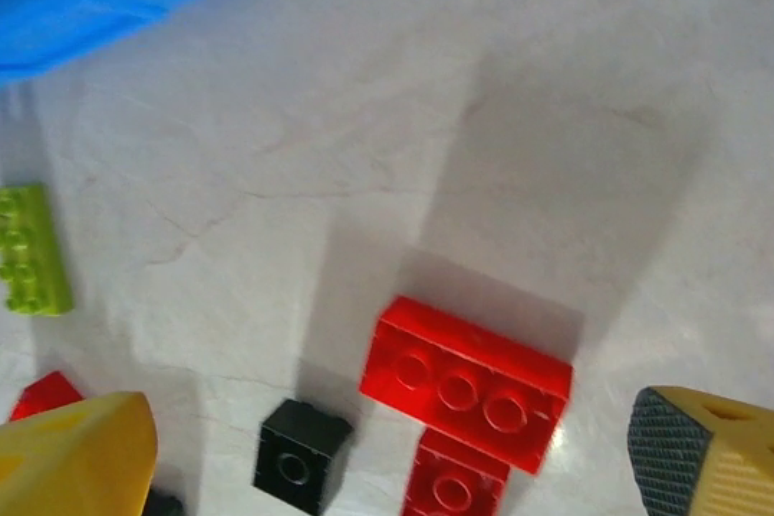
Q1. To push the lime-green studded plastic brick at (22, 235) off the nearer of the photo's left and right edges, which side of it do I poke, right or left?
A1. right

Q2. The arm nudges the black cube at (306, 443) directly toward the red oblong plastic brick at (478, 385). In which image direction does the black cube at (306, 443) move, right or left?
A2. right

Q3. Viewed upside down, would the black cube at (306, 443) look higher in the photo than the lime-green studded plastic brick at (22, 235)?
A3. yes

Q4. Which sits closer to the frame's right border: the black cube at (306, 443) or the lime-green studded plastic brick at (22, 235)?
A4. the black cube

